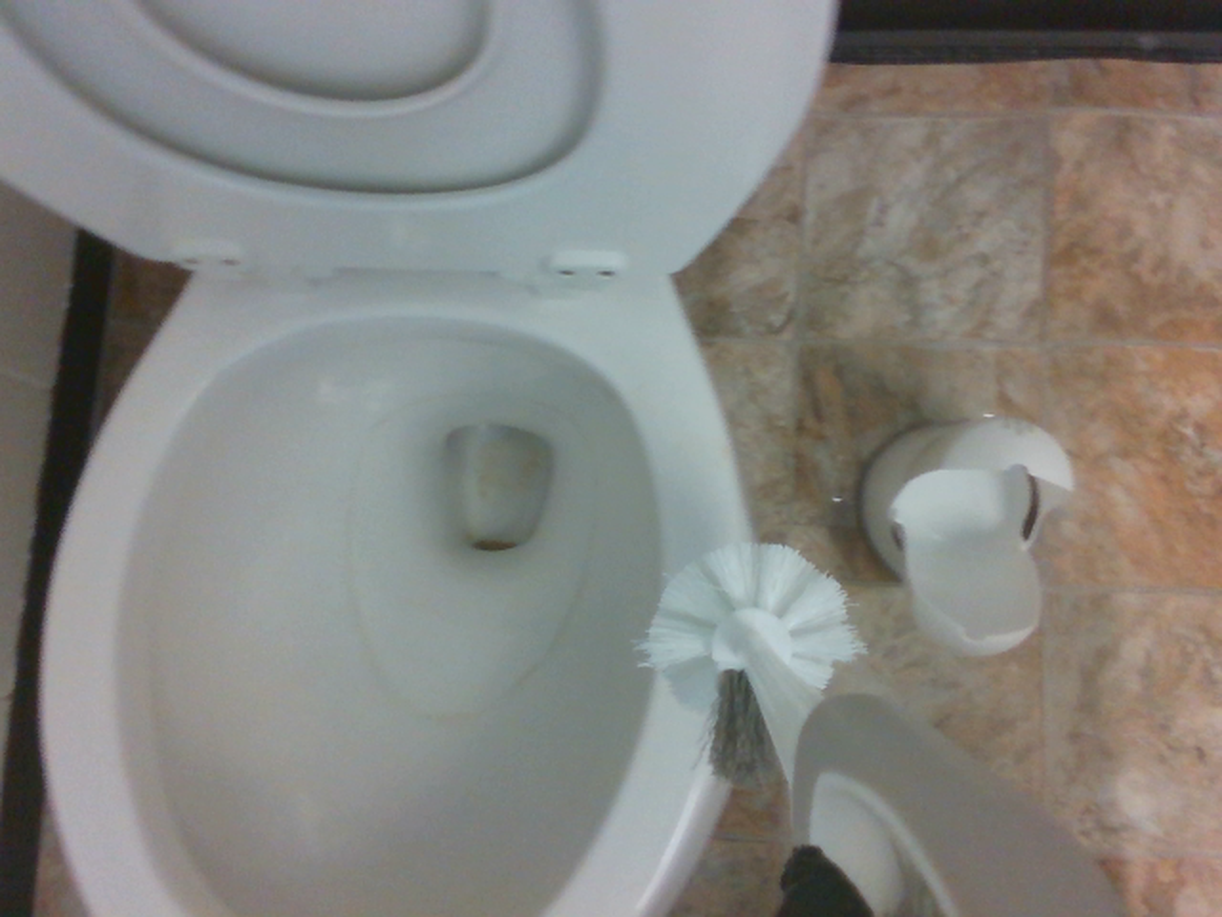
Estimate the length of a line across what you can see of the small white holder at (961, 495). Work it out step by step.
True size: about 13.9 cm
Edges: (864, 505), (1027, 546)
Apparent size = sqrt((1027 - 864)^2 + (546 - 505)^2) = 168 px
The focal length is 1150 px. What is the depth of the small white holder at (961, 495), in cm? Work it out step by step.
Distance from the camera = focal length * true size / apparent size = 1150 * 13.9 / 168 = 95.1 cm
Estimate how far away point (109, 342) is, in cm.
97.3
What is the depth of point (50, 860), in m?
0.891
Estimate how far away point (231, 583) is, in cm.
65.6
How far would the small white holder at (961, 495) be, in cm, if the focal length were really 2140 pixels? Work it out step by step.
Distance from the camera = focal length * true size / apparent size = 2140 * 13.9 / 168 = 177.1 cm
